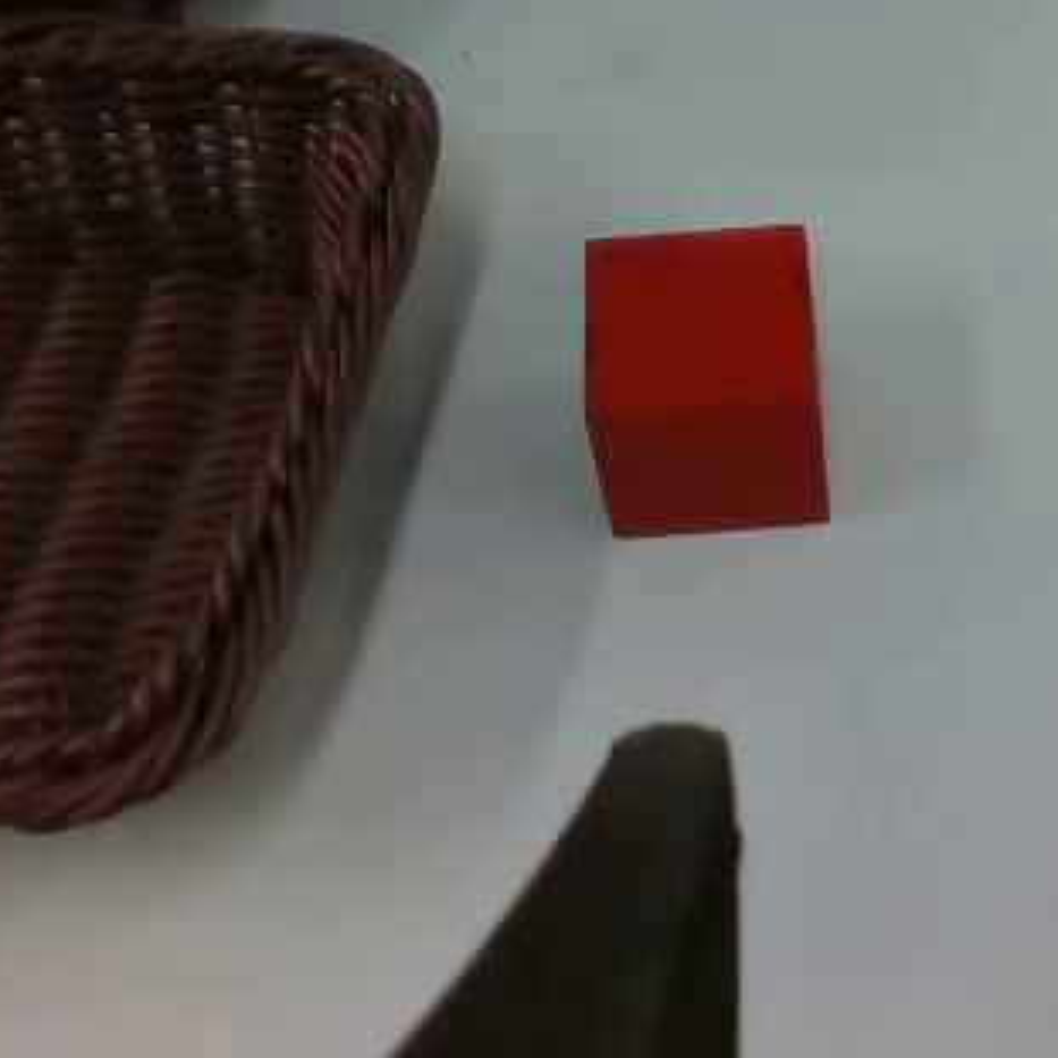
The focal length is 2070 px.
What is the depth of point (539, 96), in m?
0.56
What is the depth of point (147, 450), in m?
0.47
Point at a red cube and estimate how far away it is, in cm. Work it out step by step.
Pixel: (705, 396)
Edge pixels: (690, 236), (712, 528)
Size in pixels = √((712 − 690)² + (528 − 236)²) = 293 px
Actual size ≈ 6.5 cm
Depth = focal length × actual size ÷ size in pixels = 2070 × 6.5 ÷ 293 = 45.9 cm
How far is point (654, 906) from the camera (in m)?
0.09
